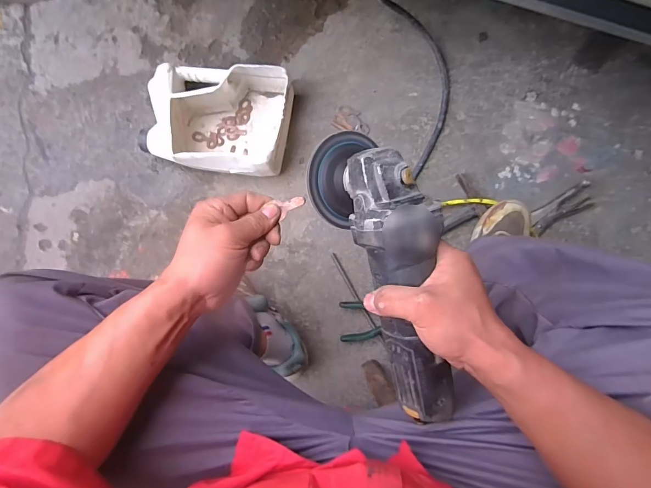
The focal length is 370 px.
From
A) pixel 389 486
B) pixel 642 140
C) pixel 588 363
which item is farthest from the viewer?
pixel 642 140

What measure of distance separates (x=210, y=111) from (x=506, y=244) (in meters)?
0.65

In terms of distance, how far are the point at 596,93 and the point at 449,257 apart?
722mm

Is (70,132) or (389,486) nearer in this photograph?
(389,486)

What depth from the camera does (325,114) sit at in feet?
2.60

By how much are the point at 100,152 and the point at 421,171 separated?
692 mm

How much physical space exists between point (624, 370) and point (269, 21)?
34.88 inches

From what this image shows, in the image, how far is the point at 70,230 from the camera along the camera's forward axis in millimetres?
794

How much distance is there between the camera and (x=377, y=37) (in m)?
0.79

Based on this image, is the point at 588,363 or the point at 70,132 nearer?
the point at 588,363

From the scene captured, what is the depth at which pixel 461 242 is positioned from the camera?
0.77m

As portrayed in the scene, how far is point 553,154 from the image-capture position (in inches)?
30.37

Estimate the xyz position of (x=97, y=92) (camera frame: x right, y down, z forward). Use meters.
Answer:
(-0.496, -0.329, 0.804)

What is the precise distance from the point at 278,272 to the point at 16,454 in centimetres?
53.6

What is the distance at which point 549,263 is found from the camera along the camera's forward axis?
1.641 feet

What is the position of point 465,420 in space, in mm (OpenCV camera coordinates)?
(141, 179, 374)

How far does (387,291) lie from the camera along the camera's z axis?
1.009 ft

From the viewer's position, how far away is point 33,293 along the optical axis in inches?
13.21

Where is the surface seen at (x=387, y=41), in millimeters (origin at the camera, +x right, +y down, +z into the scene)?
(132, -432, 788)

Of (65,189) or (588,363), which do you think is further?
(65,189)

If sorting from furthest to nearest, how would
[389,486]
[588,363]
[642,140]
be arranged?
[642,140], [588,363], [389,486]

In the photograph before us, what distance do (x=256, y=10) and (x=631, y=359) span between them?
2.981 feet

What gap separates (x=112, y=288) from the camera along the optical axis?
0.40 meters
